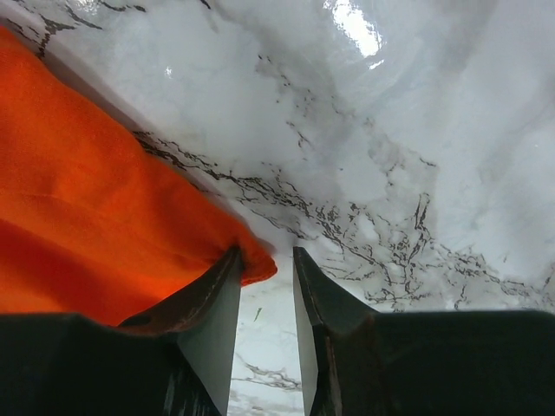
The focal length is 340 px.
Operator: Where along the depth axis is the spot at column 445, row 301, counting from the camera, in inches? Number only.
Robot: 8
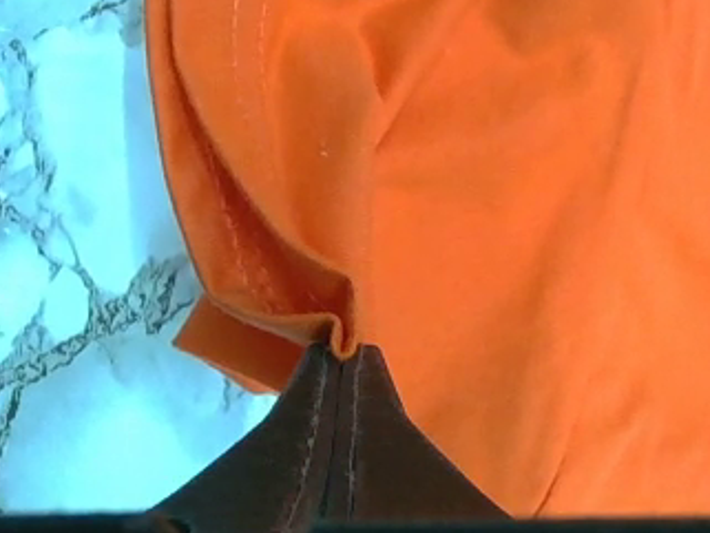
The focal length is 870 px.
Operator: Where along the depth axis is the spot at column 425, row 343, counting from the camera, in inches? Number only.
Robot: 8
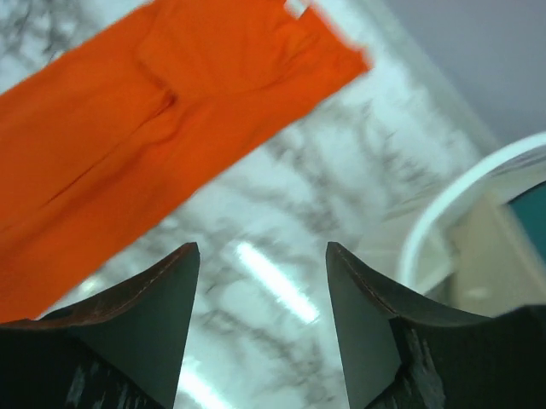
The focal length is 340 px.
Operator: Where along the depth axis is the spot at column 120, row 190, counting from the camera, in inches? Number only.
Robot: 14
